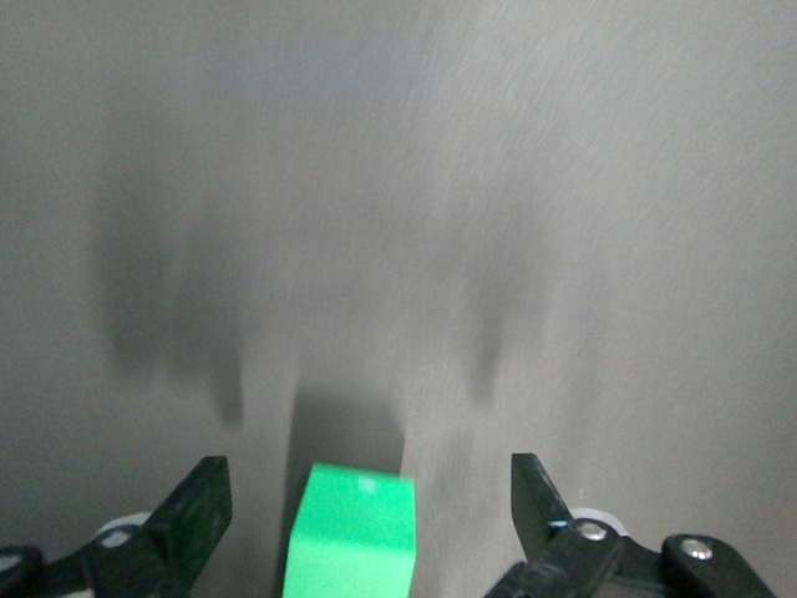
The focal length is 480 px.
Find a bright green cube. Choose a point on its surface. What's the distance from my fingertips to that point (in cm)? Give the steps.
Where the fingertips would meet: pixel (372, 486), depth ≈ 16.4 cm
Bright green cube: pixel (353, 536), depth ≈ 14.3 cm
Ahead = object depth - fingertip depth = 14.3 - 16.4 = -2.1 cm
Right of the fingertips ≈ -0.4 cm
Down from the fingertips ≈ 0.7 cm
Straight-line distance = √(ahead² + right² + down²) = √((-2.1)² + (-0.4)² + 0.7²) = 2.2 cm
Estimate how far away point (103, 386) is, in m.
0.172
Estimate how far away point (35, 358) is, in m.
0.169
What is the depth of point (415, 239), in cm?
17.3
